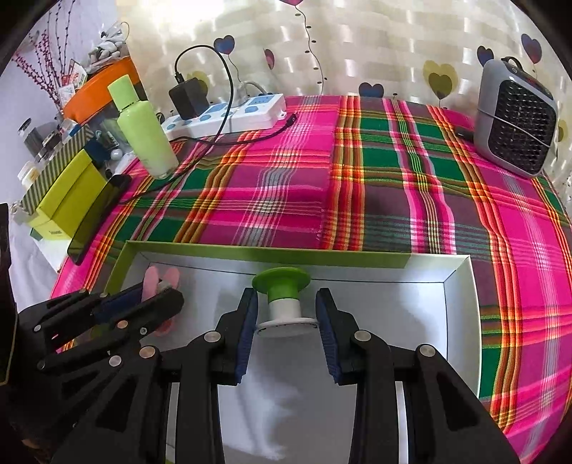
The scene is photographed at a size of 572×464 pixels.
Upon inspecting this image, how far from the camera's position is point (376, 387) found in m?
0.05

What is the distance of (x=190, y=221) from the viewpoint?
0.19m

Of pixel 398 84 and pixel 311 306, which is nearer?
pixel 311 306

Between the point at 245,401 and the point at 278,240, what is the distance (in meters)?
0.11

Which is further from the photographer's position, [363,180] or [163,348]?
[363,180]

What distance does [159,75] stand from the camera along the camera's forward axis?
12.99 inches

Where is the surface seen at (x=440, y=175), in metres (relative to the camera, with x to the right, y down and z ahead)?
(0.151, -0.063, 0.167)

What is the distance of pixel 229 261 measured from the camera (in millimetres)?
137

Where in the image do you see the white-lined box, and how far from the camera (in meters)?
(461, 285), 0.091 meters

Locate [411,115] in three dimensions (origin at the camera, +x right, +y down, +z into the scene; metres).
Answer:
(0.180, -0.176, 0.237)

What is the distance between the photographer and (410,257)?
0.322 feet

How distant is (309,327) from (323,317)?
0.01 meters

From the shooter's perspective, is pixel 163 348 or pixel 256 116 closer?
pixel 163 348

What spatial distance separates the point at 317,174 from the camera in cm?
19.2

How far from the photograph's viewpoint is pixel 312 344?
4.56 inches

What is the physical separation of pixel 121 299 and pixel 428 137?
1.103 ft

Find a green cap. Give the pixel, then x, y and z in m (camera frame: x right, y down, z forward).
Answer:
(281, 282), at (-0.002, 0.022, 0.113)

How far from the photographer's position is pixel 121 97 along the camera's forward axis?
0.522ft

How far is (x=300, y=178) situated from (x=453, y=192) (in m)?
0.14
